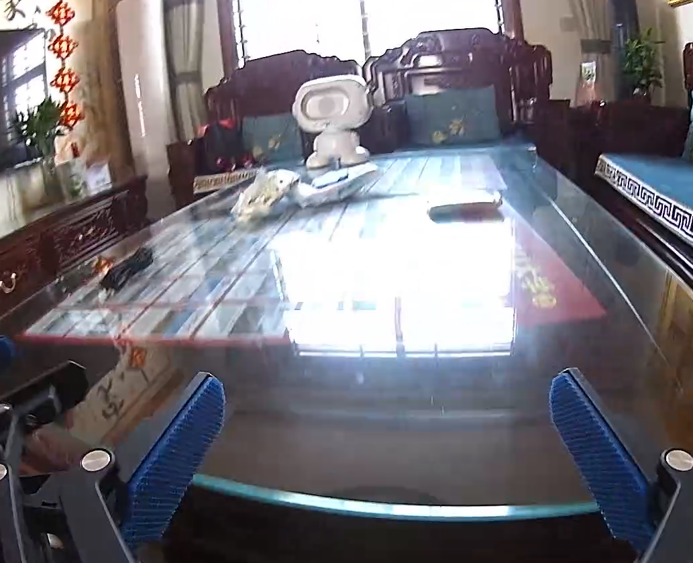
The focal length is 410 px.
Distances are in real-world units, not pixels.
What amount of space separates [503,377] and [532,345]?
0.05m

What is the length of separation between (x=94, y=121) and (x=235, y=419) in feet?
9.18

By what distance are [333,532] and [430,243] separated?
41.6 centimetres

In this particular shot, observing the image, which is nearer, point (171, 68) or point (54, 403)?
point (54, 403)

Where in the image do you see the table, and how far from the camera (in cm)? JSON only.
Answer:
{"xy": [454, 413], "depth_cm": 25.5}

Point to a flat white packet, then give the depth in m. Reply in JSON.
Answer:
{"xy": [337, 185], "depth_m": 0.821}

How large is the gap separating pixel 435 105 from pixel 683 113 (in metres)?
1.33

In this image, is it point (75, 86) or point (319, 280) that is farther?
point (75, 86)

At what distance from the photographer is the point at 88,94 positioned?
84.65 inches

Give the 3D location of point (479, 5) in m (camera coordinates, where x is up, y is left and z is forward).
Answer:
(1.716, -0.795, 2.048)

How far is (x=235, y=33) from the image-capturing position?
2397mm

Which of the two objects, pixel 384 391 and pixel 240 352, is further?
pixel 240 352

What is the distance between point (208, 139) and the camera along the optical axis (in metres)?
2.16

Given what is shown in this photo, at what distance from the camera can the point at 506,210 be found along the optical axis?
2.072 feet

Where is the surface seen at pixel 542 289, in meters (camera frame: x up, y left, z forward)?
(-0.010, -0.196, 0.381)

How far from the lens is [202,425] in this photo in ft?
0.32

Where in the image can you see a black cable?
[129, 272]

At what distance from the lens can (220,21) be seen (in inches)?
92.56

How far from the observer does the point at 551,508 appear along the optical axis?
0.563 ft

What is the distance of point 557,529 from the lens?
0.529 ft
